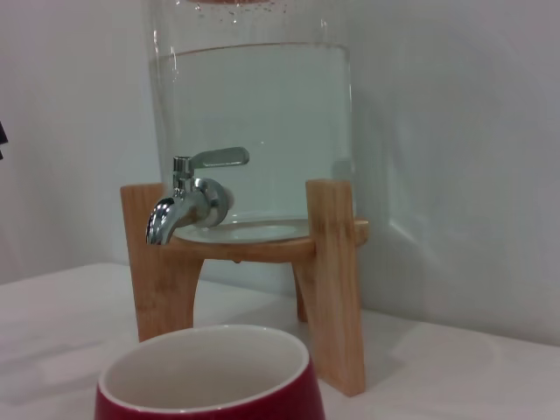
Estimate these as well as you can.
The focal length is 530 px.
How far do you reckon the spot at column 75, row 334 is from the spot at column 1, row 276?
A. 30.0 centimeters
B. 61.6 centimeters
B

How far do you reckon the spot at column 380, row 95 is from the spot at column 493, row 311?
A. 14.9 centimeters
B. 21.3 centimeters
B

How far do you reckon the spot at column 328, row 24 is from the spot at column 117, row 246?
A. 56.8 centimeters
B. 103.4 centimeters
A

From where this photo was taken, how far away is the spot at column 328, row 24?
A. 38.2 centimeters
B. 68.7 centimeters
A

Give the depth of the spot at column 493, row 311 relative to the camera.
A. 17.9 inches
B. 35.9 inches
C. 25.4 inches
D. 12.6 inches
A

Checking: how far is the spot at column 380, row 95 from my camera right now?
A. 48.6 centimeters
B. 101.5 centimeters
A

